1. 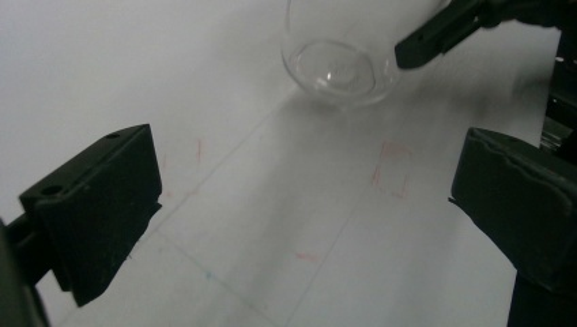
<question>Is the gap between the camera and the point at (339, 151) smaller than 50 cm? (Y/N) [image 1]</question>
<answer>Y</answer>
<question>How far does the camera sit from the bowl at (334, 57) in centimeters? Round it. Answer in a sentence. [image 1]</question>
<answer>Relative to the camera, the bowl at (334, 57) sits at a depth of 28 cm.</answer>
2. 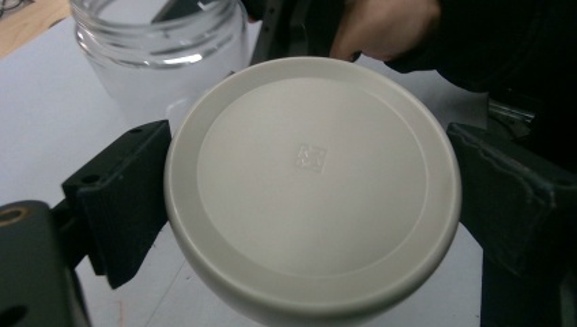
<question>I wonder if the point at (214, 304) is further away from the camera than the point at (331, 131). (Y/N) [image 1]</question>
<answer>N</answer>
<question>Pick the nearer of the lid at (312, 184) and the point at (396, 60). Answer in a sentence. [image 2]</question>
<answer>Out of the lid at (312, 184) and the point at (396, 60), closest to the camera is the lid at (312, 184).</answer>
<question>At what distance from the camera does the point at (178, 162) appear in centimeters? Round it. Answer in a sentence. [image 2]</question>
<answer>Looking through the camera, the point at (178, 162) is about 8 cm away.</answer>
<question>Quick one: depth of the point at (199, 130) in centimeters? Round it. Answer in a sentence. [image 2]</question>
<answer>Relative to the camera, the point at (199, 130) sits at a depth of 9 cm.</answer>
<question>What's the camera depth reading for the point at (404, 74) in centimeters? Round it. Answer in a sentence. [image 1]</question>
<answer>The range from the camera to the point at (404, 74) is 28 cm.</answer>
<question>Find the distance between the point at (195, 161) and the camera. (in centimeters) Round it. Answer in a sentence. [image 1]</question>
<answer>The distance between the camera and the point at (195, 161) comes out to 21 cm.</answer>
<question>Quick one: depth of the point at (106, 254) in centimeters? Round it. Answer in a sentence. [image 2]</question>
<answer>Judging by eye, the point at (106, 254) is 7 cm from the camera.</answer>
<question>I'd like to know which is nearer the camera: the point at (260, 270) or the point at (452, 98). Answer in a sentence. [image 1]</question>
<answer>Of the point at (260, 270) and the point at (452, 98), the shallower in depth is the point at (260, 270).</answer>
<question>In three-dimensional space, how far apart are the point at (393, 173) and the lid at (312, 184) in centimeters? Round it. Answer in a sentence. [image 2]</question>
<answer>The lid at (312, 184) lies at a distance from the point at (393, 173) of about 2 cm.</answer>
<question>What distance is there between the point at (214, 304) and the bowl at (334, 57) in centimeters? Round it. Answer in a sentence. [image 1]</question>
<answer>Going straight from the point at (214, 304) to the bowl at (334, 57) covers 23 cm.</answer>
